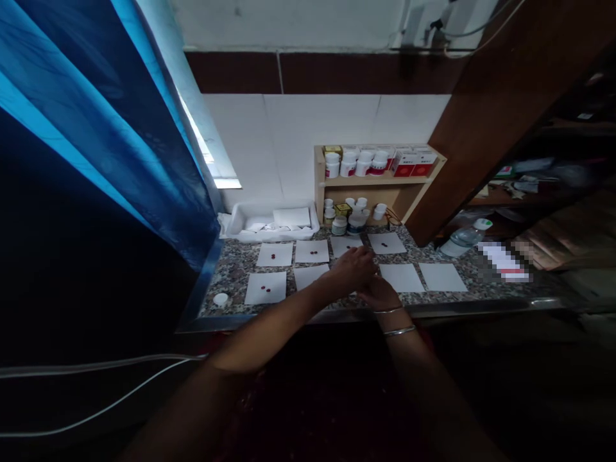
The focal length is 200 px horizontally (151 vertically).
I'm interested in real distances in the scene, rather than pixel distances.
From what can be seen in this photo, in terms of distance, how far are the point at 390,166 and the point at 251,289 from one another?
0.546m

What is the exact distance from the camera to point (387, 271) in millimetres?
540

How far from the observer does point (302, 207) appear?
699 millimetres

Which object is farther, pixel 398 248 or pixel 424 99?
pixel 398 248

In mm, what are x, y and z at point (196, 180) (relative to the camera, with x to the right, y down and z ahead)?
(-285, -174, 535)

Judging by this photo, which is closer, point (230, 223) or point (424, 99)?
point (424, 99)

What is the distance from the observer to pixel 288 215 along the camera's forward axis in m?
0.682

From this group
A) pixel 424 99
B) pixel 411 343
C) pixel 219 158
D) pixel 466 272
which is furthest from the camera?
pixel 219 158

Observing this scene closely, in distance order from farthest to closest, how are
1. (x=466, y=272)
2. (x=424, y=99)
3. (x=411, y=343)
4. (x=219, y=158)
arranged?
(x=219, y=158) > (x=466, y=272) > (x=424, y=99) > (x=411, y=343)

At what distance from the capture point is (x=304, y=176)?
61.6cm

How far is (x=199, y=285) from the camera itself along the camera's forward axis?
21.30 inches

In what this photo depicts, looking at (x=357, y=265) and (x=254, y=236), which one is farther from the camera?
(x=254, y=236)

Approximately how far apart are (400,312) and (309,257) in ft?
0.955

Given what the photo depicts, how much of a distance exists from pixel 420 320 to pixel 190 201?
922 mm

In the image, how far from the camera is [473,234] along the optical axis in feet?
1.608

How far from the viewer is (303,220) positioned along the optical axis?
0.663 m

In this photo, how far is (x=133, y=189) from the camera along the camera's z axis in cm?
50.4

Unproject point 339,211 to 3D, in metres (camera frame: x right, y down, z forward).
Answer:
(0.099, -0.079, 0.623)

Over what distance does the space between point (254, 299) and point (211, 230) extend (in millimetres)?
418

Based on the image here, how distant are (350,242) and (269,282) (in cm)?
28.1

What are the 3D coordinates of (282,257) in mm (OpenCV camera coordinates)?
(-73, 102, 588)

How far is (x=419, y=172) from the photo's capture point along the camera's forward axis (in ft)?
1.621

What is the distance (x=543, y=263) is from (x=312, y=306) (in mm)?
636
